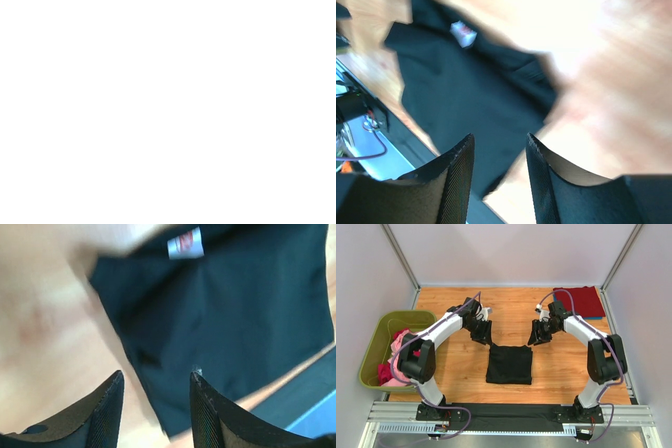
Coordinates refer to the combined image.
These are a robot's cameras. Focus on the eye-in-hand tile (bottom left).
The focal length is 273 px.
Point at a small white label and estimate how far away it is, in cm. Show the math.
Location: (185, 244)
Opposite edges: (182, 234), (187, 258)
Apparent size = √((187 − 182)² + (258 − 234)²) = 25 px
Real size ≈ 1.9 cm
Depth = focal length × real size ÷ apparent size = 273 × 1.9 ÷ 25 = 20.7 cm
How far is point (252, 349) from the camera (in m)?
0.263
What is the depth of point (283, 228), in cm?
22.3
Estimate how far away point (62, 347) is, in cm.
20.8
